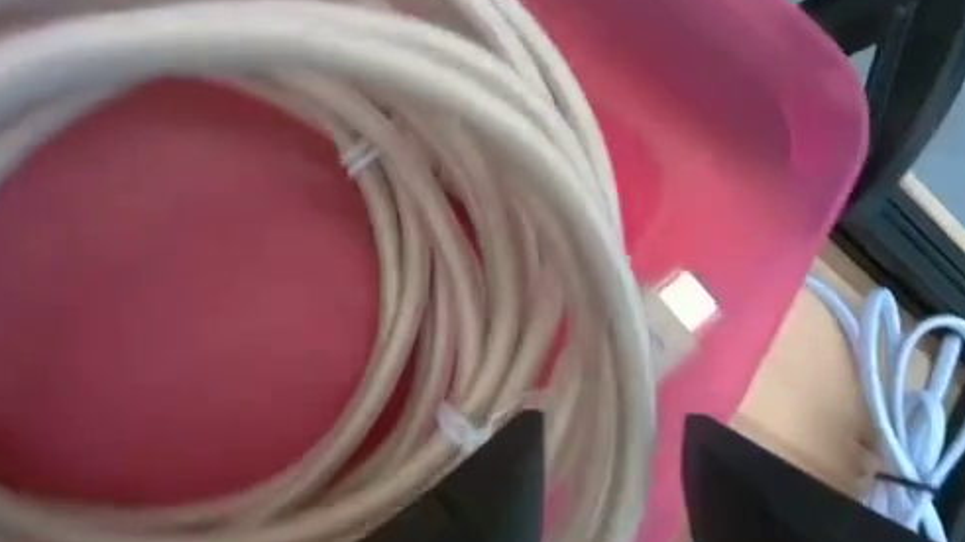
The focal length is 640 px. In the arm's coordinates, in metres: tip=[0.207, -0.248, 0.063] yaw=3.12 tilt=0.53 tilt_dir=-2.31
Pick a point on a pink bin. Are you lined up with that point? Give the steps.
Pink bin: at (154, 289)
Going straight down, the gripper lands at: (571, 427)
Offset right in the picture ≈ -0.084 m
Offset up in the picture ≈ 0.029 m
Picture right, in the arm's axes = (cos(yaw), sin(yaw)) = (cos(3.12), sin(3.12)) = (-1.000, 0.022)
Picture up, in the arm's axes = (-sin(yaw), cos(yaw)) = (-0.022, -1.000)
Move = offset right × picture right + offset up × picture up = -0.084 × (-1.000, 0.022) + 0.029 × (-0.022, -1.000) = (0.083, -0.031) m
Target = tip + move = (0.207, -0.248) + (0.083, -0.031) = (0.290, -0.279) m
Distance to move = √(0.083² + (-0.031)²) = 0.089 m
Lined up (within 0.02 m)? 0.089 ≥ 0.02, so no
